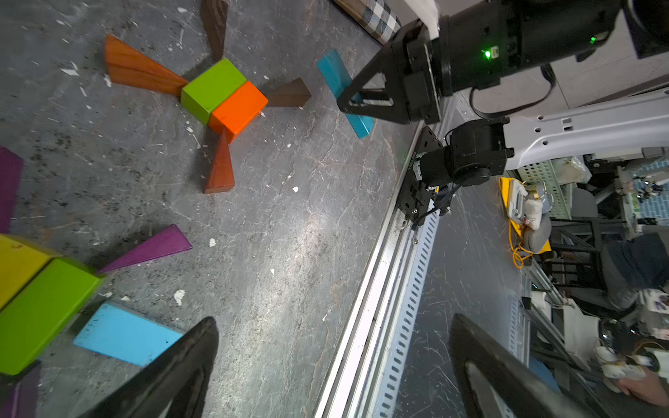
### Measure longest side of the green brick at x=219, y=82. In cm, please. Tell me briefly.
The object referred to as the green brick at x=219, y=82 is roughly 6.4 centimetres long.

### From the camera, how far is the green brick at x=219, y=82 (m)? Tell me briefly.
The green brick at x=219, y=82 has a depth from the camera of 0.239 metres.

